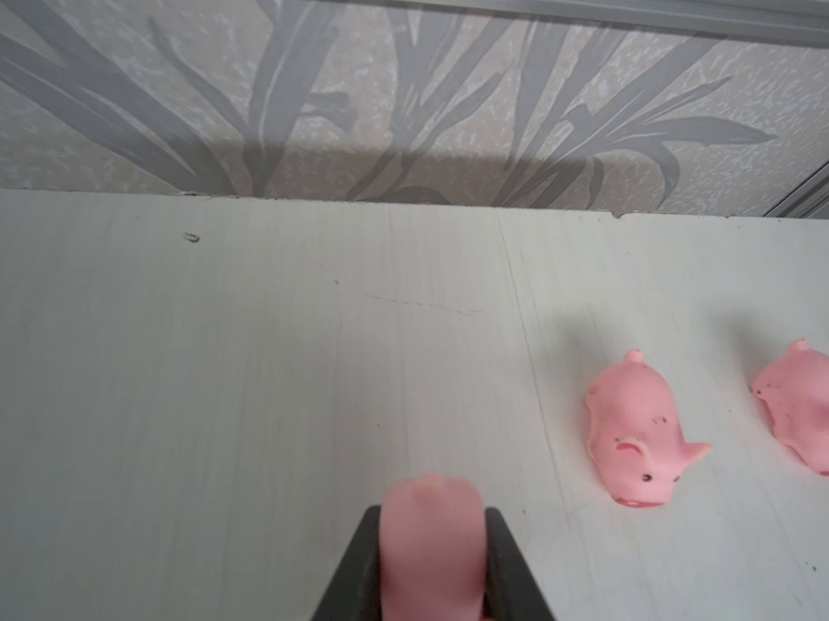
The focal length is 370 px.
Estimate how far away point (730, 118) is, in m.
0.445
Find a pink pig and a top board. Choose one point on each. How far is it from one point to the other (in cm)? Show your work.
Pink pig: pixel (642, 454), depth ≈ 12.1 cm
Top board: pixel (191, 369), depth ≈ 13.4 cm
Gap in the image plane ≈ 15.8 cm
Depth gap = 13.4 - 12.1 = 1.3 cm
Total distance = √(gap in the image plane² + depth gap²) = √(15.8² + 1.3²) = 15.9 cm
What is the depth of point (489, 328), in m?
0.162
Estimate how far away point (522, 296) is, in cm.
17.3
